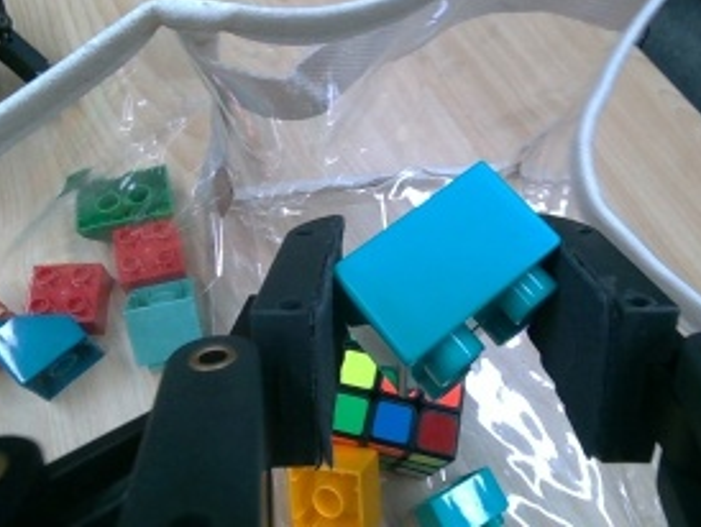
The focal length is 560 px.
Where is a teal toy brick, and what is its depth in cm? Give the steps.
Position in the image: (162, 318)
Edges: (129, 331), (197, 317)
Span in pixels = sqrt((197 - 129)**2 + (331 - 317)**2) = 69 px
Actual span ~ 3.1 cm
Distance = focal length * actual span / span in pixels = 560 * 3.1 / 69 = 25.2 cm
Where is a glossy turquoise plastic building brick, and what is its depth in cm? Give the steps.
Position in the image: (443, 269)
Edges: (365, 350), (530, 211)
Span in pixels = sqrt((530 - 365)**2 + (350 - 211)**2) = 216 px
Actual span ~ 3.5 cm
Distance = focal length * actual span / span in pixels = 560 * 3.5 / 216 = 9.1 cm
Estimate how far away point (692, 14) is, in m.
1.573
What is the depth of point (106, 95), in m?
0.347
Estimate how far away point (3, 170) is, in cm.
31.1
